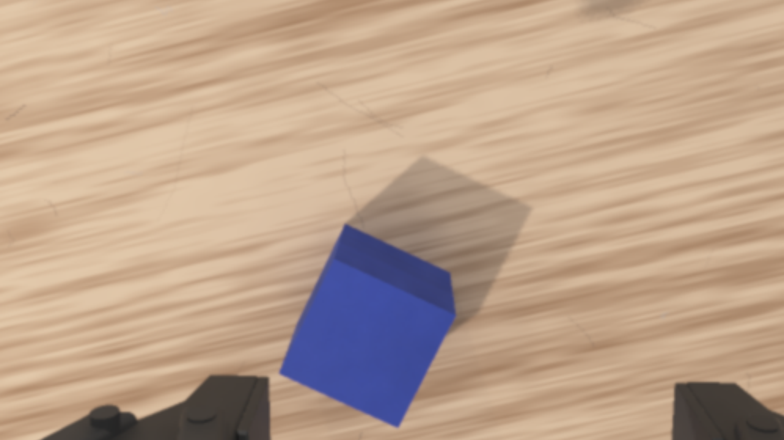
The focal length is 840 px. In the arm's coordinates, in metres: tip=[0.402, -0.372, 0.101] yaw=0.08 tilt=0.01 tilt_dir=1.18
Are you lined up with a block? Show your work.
Block: at (371, 326)
Where the gripper would land: (443, 235)
Gap right in the picture ≈ -0.022 m
Gap up in the picture ≈ -0.016 m
Picture right, in the arm's axes = (cos(yaw), sin(yaw)) = (cos(0.08), sin(0.08)) = (0.997, 0.080)
Picture up, in the arm's axes = (-sin(yaw), cos(yaw)) = (-0.080, 0.997)
Move = gap right × picture right + gap up × picture up = -0.022 × (0.997, 0.080) + (-0.016) × (-0.080, 0.997) = (-0.021, -0.018) m
Goal = tip + move = (0.402, -0.372) + (-0.021, -0.018) = (0.381, -0.390) m
Length of the move = √((-0.021)² + (-0.018)²) = 0.028 m
Lined up (within 0.02 m)? 0.028 ≥ 0.02, so no
